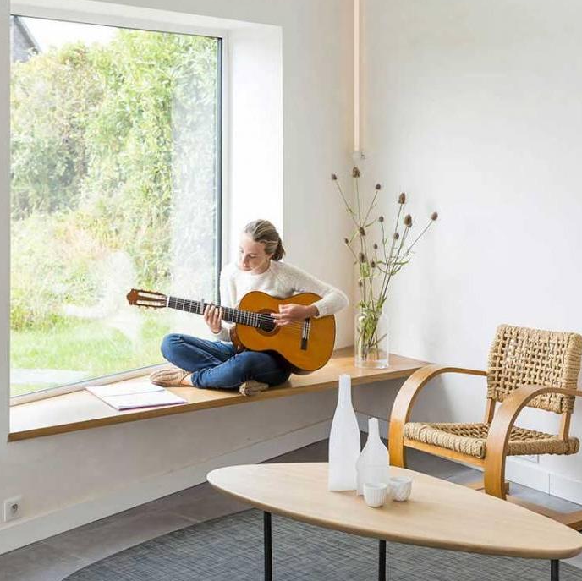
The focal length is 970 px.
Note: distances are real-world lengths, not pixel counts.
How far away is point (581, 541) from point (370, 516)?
56 cm

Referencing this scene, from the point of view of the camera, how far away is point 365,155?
484cm

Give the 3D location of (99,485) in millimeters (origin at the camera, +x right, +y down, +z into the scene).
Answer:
(-751, 766, 3804)

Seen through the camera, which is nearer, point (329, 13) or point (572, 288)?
point (572, 288)

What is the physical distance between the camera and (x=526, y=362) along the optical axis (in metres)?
3.96

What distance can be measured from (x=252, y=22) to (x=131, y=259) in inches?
46.9

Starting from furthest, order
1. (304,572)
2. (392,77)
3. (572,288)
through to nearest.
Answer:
(392,77) > (572,288) > (304,572)

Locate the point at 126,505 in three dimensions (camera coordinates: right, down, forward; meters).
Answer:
(-0.66, 0.86, 3.88)

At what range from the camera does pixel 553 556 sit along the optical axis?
7.90ft

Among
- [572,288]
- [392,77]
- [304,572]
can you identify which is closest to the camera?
[304,572]

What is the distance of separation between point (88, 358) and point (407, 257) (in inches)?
62.0

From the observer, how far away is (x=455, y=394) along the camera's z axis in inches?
178

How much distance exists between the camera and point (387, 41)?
4.67m

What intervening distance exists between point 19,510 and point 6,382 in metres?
0.48

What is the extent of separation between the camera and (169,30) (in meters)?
4.32

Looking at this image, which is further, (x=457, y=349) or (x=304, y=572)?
(x=457, y=349)

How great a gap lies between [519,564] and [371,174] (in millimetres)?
2151

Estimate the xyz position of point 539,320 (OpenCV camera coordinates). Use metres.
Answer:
(1.04, 0.13, 4.08)

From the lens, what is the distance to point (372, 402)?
16.3 ft

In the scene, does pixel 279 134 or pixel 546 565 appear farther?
pixel 279 134

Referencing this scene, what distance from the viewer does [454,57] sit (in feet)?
14.3

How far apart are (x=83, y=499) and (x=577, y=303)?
2.10m

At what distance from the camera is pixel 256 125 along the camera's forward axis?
463 cm
